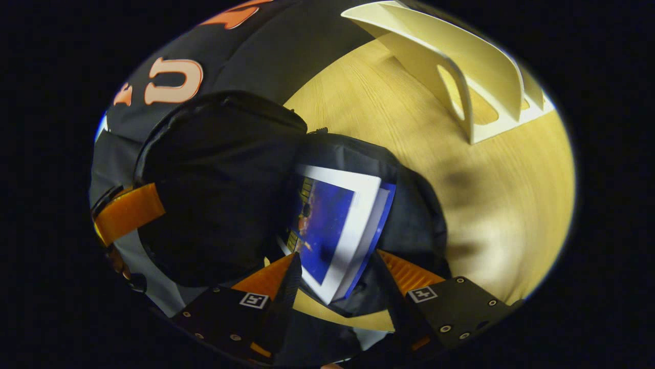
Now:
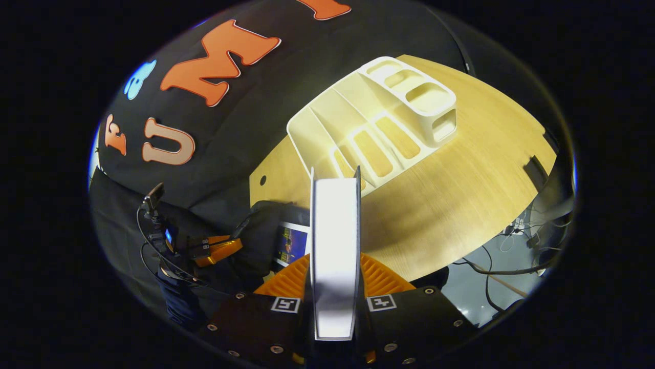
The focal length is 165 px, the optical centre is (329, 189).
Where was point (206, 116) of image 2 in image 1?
[222, 39]
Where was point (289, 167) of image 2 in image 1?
[330, 90]
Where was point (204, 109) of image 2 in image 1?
[221, 34]
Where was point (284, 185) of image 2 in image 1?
[321, 112]
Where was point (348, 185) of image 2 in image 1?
moved
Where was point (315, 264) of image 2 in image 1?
moved
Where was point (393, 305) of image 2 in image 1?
on the gripper
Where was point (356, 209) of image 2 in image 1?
moved
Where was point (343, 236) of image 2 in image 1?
moved
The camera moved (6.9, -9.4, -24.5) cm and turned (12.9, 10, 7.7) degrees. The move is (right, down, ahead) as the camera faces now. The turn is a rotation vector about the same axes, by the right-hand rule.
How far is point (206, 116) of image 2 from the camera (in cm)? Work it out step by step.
Match in image 1: (222, 39)
Lens distortion: too large to triangulate
Depth by eye: about 44.7 cm
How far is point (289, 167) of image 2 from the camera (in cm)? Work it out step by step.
Match in image 1: (330, 90)
Lens distortion: too large to triangulate
Depth by eye: about 63.3 cm
